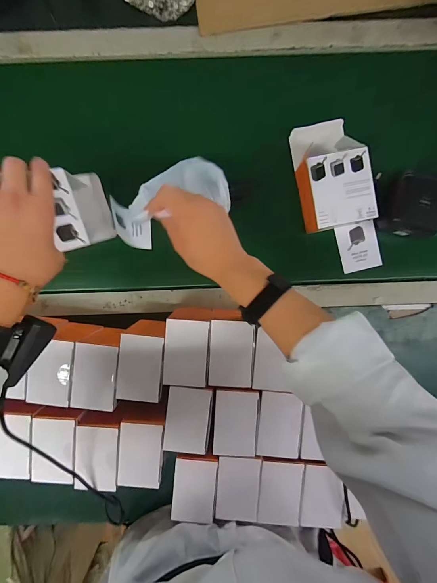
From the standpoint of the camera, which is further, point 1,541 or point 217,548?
point 1,541

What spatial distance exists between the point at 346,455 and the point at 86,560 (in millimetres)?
1163

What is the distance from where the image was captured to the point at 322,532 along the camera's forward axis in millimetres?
491

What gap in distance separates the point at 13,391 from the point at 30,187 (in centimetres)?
29.2

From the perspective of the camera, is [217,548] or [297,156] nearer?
[217,548]

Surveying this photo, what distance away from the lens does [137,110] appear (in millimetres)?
573

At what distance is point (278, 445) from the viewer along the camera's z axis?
16.99 inches

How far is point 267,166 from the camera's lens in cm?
56.9

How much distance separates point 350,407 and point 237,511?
0.29m

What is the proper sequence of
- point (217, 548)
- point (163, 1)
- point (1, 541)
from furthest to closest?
point (1, 541)
point (163, 1)
point (217, 548)

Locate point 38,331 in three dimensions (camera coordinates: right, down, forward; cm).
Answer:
(-18.6, 4.1, 30.1)

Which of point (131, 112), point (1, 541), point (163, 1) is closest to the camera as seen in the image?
point (163, 1)

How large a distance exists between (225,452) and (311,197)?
0.41 meters

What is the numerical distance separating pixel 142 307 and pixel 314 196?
0.35 meters

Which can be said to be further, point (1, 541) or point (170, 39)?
point (1, 541)

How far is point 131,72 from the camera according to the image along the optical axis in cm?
54.3

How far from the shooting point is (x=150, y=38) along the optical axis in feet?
1.64

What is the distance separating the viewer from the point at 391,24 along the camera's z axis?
49.7cm

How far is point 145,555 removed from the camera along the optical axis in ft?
1.36

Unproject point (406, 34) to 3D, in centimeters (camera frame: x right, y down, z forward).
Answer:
(32.2, -44.0, 49.9)

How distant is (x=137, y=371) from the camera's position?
42.3cm

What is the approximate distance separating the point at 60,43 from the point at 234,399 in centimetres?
65.4

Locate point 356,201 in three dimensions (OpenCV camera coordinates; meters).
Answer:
(0.218, -0.142, 0.461)
